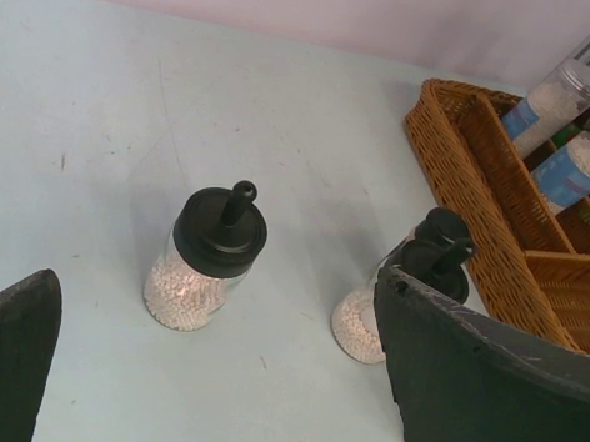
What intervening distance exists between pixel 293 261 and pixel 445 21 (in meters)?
0.506

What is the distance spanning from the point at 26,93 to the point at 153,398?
1.040 ft

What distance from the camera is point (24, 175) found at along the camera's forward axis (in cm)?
43.5

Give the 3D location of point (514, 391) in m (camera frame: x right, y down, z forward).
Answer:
(0.032, 0.025, 0.084)

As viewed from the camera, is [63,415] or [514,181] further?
[514,181]

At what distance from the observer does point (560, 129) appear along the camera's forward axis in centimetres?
75.6

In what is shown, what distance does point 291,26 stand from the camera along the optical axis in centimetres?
75.0

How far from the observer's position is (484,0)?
814 mm

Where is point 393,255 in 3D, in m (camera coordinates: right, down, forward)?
(0.076, 0.027, 0.439)

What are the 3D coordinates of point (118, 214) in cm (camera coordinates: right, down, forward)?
(-15.6, -0.6, 45.7)

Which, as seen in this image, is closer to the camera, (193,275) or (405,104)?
(193,275)

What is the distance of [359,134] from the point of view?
27.20 inches

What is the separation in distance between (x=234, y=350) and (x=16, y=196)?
0.221 meters

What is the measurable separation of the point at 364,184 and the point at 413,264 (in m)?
0.224

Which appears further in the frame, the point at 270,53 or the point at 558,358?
the point at 270,53

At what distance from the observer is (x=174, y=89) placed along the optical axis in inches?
23.05

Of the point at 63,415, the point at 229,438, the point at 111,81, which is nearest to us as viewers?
the point at 63,415

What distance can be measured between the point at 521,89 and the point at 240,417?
819 mm

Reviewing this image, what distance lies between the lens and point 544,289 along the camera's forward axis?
653 millimetres

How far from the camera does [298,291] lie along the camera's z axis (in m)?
0.498

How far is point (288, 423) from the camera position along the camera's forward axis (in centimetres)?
41.7

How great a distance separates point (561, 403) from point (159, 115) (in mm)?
527

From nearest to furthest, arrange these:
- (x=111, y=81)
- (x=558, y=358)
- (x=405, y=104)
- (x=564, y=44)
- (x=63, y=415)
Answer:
(x=558, y=358)
(x=63, y=415)
(x=111, y=81)
(x=405, y=104)
(x=564, y=44)
